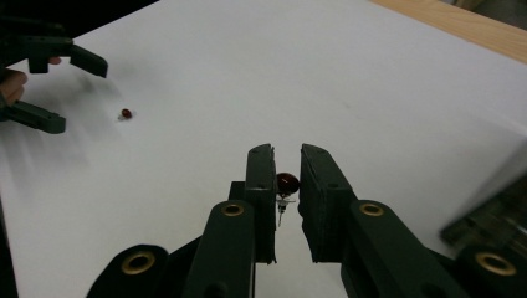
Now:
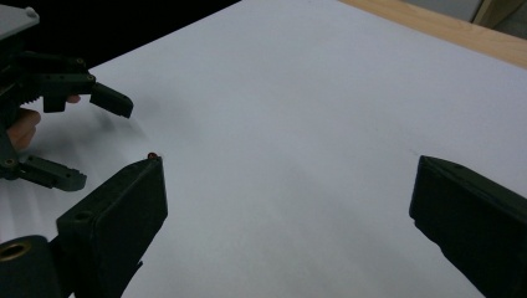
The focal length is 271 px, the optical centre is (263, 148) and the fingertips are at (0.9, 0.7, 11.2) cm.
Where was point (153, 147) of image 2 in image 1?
[128, 104]
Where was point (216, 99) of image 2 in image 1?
[185, 64]
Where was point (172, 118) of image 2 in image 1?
[145, 80]
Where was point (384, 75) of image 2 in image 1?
[333, 41]
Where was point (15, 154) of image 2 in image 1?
[3, 100]
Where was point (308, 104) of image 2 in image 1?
[264, 68]
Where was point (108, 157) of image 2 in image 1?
[89, 113]
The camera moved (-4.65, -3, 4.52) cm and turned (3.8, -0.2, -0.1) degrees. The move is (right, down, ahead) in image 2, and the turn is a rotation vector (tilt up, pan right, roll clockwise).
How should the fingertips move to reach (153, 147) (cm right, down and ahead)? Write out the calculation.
Match in image 1: (128, 104)
Lens distortion: small
With the camera's turn undone = (128, 104) rotated by (-3.8, 0.2, 0.1) degrees = (130, 122)
Parallax in y = 122 - 147 = -25 px
Pixels from centre = 122 - 148 = -26 px
Depth = (focal length × move down - pixels from centre × move ahead) / parallax = (271 × (-3) - (-26) × 4.52) / (-25) = (-813 - (-117.52)) / (-25) = -695.48 / (-25) = 27.8 cm
Right of the camera = (x - centre x) × depth / focal length = (153 - 263) × 27.8 / 271 = -11.3 cm
Down from the camera = (y - centre y) × depth / focal length = (147 - 148) × 27.8 / 271 = -0.1 cm
Offset = (right, down, depth) - fingertips = (-11.3, -0.1, 27.8) - (0.9, 0.7, 11.2) = (-12.2, -0.8, 16.6) cm
Would the fingertips close on that exact spot? no
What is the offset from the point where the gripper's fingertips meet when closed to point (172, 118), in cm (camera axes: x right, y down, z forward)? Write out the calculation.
Match in image 1: (145, 80)
Lens distortion: small
With the camera's turn undone = (145, 80) rotated by (-3.8, 0.2, 0.1) degrees = (148, 99)
Parallax in x = 148 - 172 = -24 px
Pixels from centre = 148 - 263 = -115 px
Depth = (focal length × move right - pixels from centre × move ahead) / parallax = (271 × (-4.65) - (-115) × 4.52) / (-24) = (-1260.15 - (-519.8)) / (-24) = -740.35 / (-24) = 30.8 cm
Right of the camera = (x - centre x) × depth / focal length = (172 - 263) × 30.8 / 271 = -10.3 cm
Down from the camera = (y - centre y) × depth / focal length = (118 - 148) × 30.8 / 271 = -3.4 cm
Offset = (right, down, depth) - fingertips = (-10.3, -3.4, 30.8) - (0.9, 0.7, 11.2) = (-11.2, -4.1, 19.6) cm
Would the fingertips close on that exact spot? no
